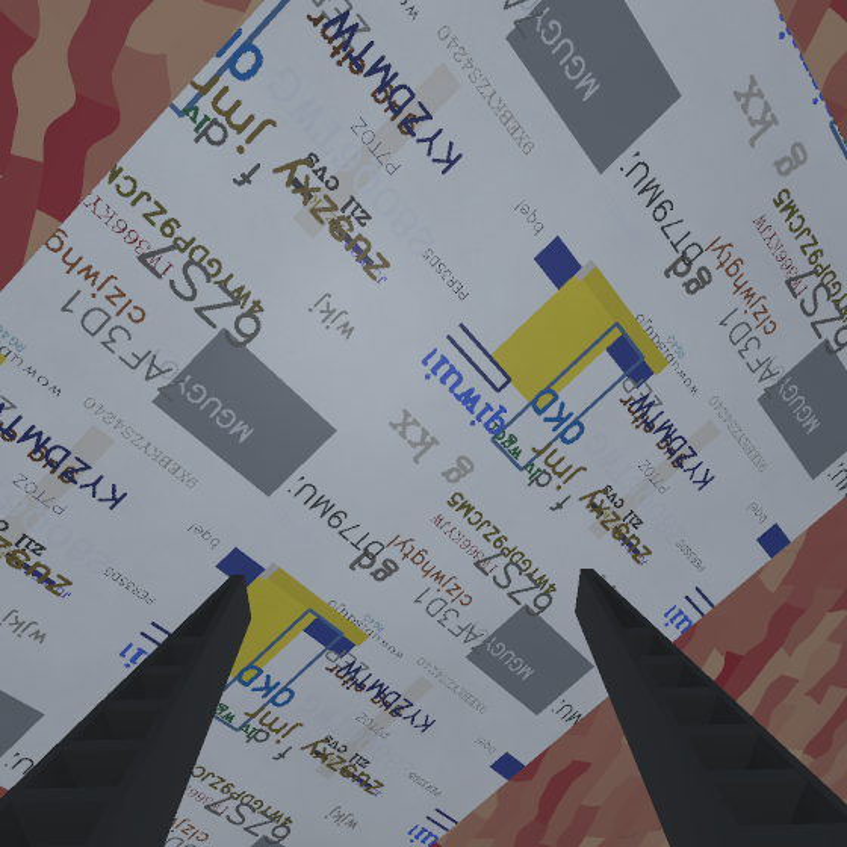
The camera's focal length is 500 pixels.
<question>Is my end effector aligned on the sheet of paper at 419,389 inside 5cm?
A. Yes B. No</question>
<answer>A. Yes</answer>
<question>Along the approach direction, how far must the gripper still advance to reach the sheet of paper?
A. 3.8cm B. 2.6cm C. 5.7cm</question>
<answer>A. 3.8cm</answer>
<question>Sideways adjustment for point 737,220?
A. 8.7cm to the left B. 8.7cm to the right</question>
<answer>B. 8.7cm to the right</answer>
